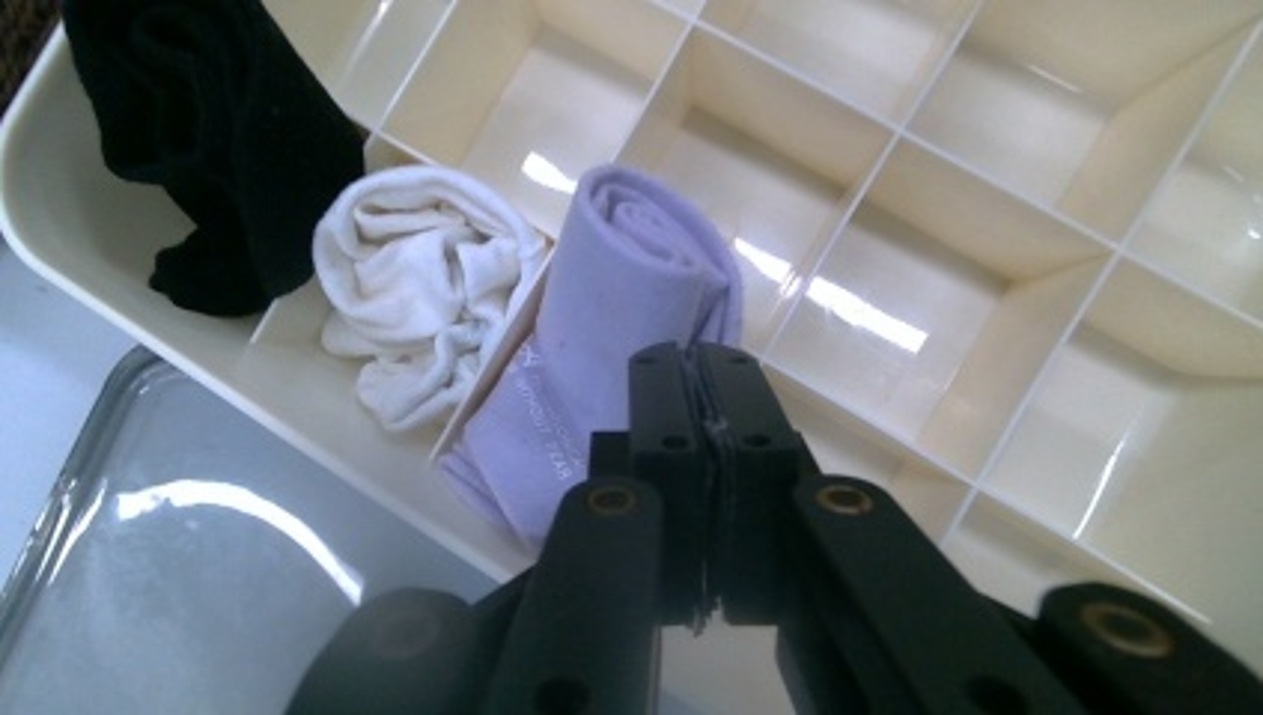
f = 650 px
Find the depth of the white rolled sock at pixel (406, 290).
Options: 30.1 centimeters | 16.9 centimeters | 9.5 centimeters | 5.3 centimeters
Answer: 16.9 centimeters
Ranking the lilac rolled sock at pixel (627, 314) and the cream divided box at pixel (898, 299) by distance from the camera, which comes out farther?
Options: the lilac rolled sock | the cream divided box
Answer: the cream divided box
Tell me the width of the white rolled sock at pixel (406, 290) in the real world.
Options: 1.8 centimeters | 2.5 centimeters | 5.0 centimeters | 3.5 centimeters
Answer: 5.0 centimeters
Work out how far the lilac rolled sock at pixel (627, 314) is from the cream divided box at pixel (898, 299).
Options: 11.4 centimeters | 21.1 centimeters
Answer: 11.4 centimeters
